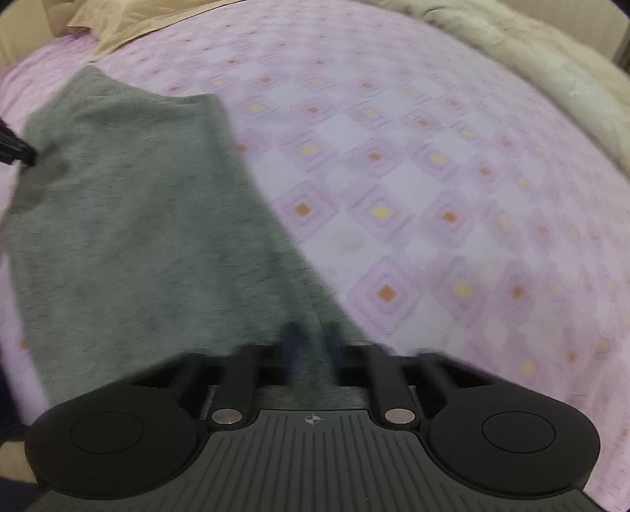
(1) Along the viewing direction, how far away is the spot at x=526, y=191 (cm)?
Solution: ~22.1 cm
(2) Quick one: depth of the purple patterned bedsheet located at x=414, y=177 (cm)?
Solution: ~21.3 cm
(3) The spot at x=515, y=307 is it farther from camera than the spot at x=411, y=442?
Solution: yep
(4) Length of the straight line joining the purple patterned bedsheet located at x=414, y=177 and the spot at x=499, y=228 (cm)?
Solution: ~8.2 cm
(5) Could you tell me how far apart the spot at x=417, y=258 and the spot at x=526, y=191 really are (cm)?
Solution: ~16.0 cm
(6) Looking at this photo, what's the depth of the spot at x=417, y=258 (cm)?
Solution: ~18.4 cm
